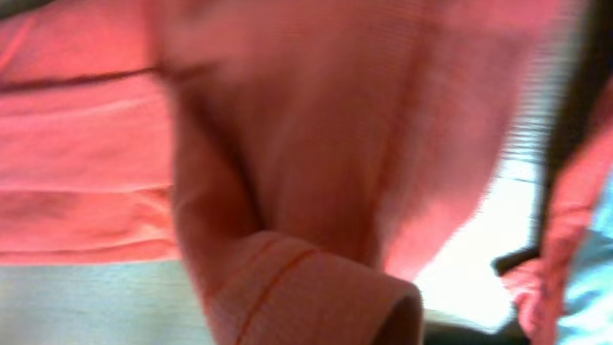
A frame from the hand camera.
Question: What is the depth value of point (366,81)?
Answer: 14.5 cm

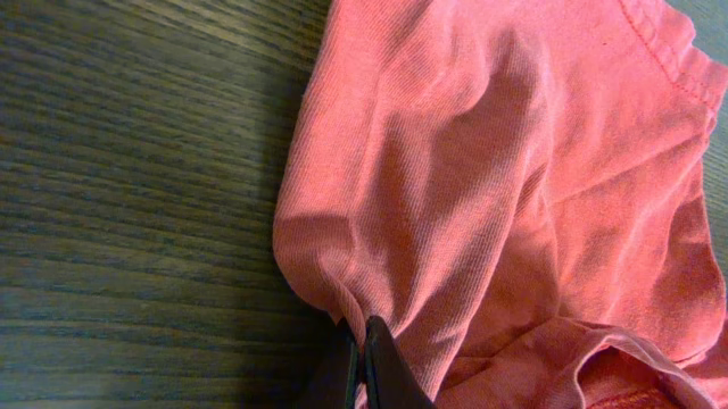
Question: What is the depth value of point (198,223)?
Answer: 9.1 cm

